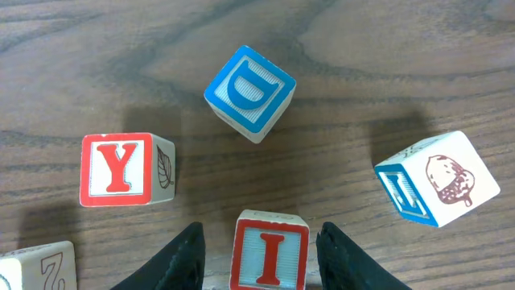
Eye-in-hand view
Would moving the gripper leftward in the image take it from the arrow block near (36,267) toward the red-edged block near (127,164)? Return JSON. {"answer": "no"}
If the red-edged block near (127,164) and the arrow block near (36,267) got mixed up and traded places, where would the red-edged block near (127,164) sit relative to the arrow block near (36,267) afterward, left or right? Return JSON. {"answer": "left"}
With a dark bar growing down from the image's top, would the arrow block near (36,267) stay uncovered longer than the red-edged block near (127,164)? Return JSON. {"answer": "yes"}
